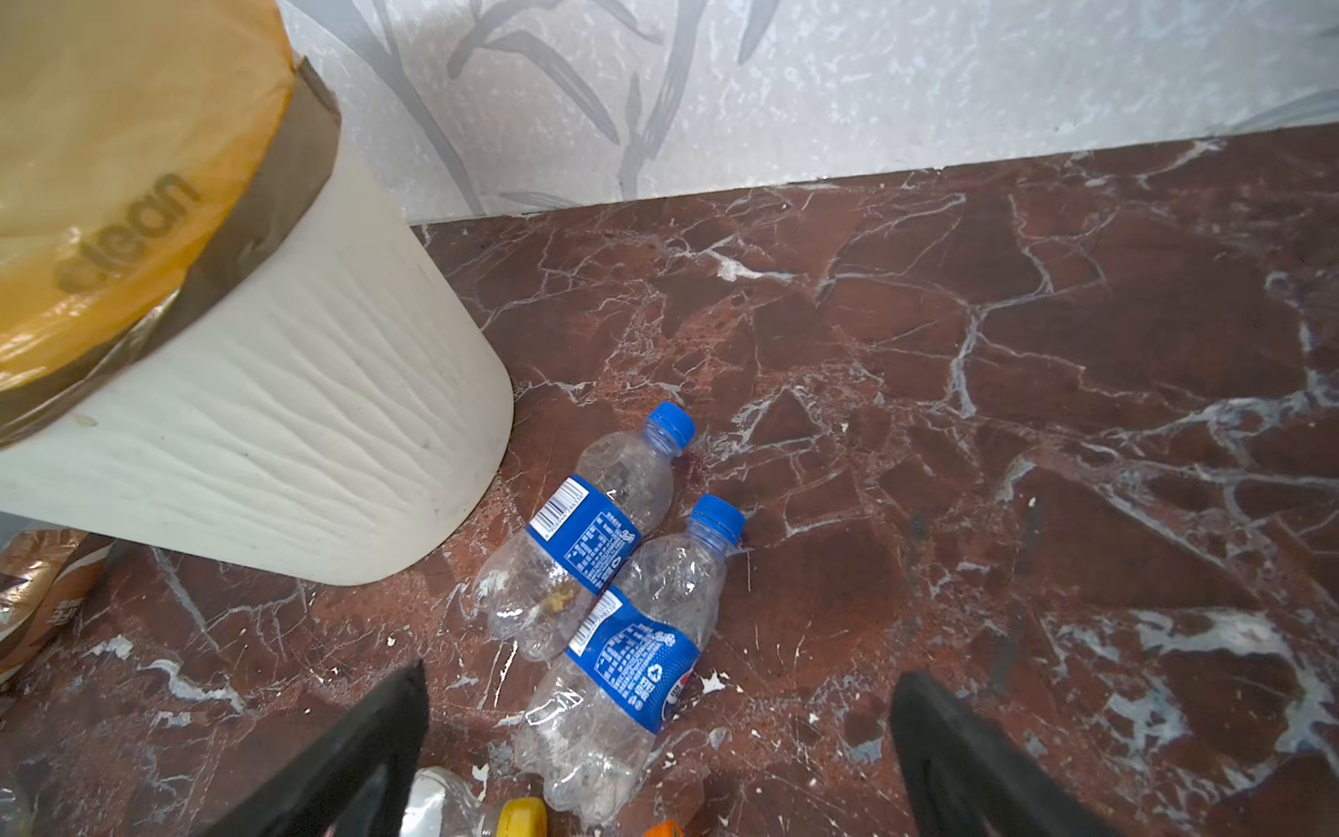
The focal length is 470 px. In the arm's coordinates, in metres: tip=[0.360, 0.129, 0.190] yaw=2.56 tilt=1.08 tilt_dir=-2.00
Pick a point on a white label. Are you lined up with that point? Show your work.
White label: at (569, 495)
Where the gripper would land if it went straight down: (748, 733)
Gap right in the picture ≈ -0.081 m
Gap up in the picture ≈ 0.107 m
Picture right, in the arm's axes = (cos(yaw), sin(yaw)) = (cos(2.56), sin(2.56)) = (-0.836, 0.549)
Picture up, in the arm's axes = (-sin(yaw), cos(yaw)) = (-0.549, -0.836)
Move = gap right × picture right + gap up × picture up = -0.081 × (-0.836, 0.549) + 0.107 × (-0.549, -0.836) = (0.009, -0.134) m
New position = tip + move = (0.360, 0.129) + (0.009, -0.134) = (0.369, -0.005) m
Distance to move = √(0.009² + (-0.134)²) = 0.134 m
Lined up (within 0.02 m)? 0.134 ≥ 0.02, so no
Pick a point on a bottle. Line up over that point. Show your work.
Bottle: at (541, 582)
Where the gripper would land if it went straight down: (748, 733)
Gap right in the picture ≈ -0.093 m
Gap up in the picture ≈ 0.063 m
Picture right, in the arm's axes = (cos(yaw), sin(yaw)) = (cos(2.56), sin(2.56)) = (-0.836, 0.549)
Picture up, in the arm's axes = (-sin(yaw), cos(yaw)) = (-0.549, -0.836)
Move = gap right × picture right + gap up × picture up = -0.093 × (-0.836, 0.549) + 0.063 × (-0.549, -0.836) = (0.043, -0.104) m
New position = tip + move = (0.360, 0.129) + (0.043, -0.104) = (0.403, 0.025) m
Distance to move = √(0.043² + (-0.104)²) = 0.113 m
Lined up before the move (within 0.02 m)? 0.113 ≥ 0.02, so no
